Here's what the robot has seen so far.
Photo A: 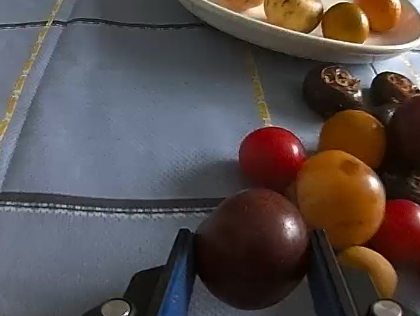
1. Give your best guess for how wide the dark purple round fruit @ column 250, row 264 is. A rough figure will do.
4cm
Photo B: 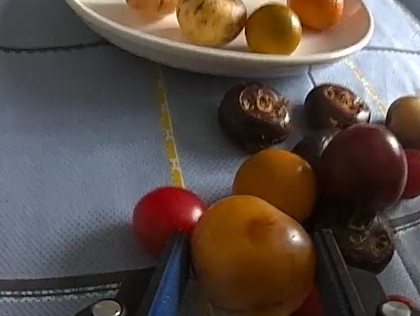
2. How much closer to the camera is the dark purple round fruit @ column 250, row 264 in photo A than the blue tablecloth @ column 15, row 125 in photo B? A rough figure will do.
7cm
